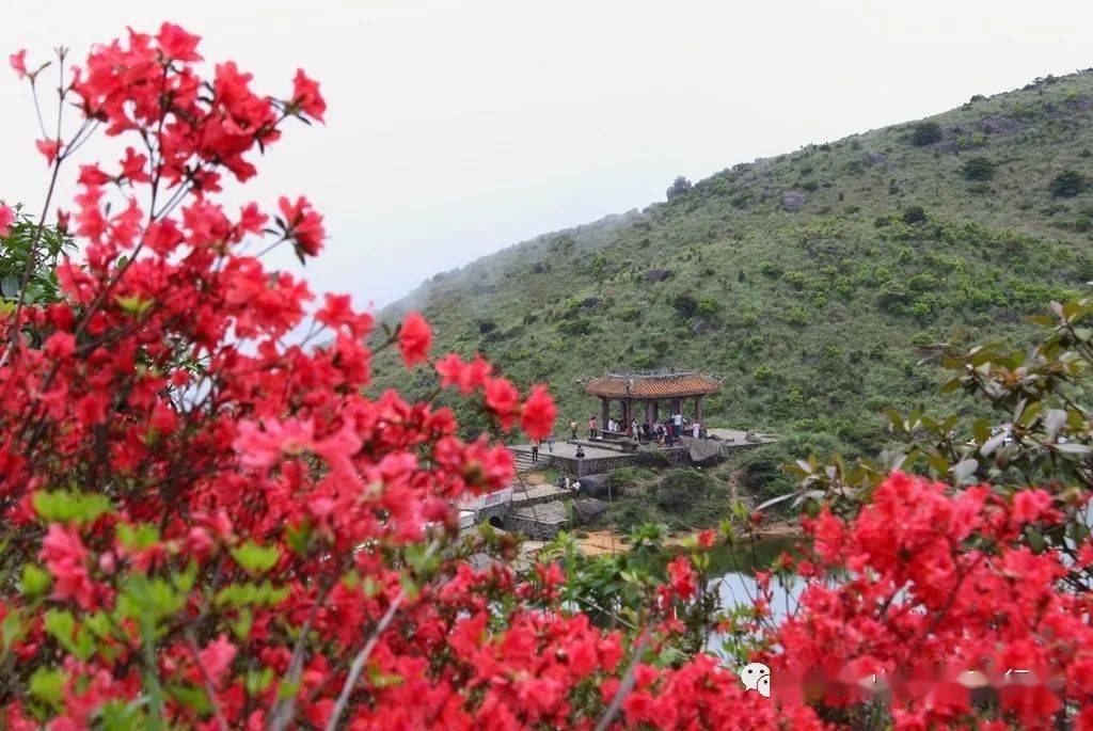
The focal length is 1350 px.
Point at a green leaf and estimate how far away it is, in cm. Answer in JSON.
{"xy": [70, 506], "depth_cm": 74.9}
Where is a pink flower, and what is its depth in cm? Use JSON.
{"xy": [68, 565], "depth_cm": 74.5}
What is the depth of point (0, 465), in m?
0.800
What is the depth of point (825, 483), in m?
0.899
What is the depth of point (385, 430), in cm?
78.0
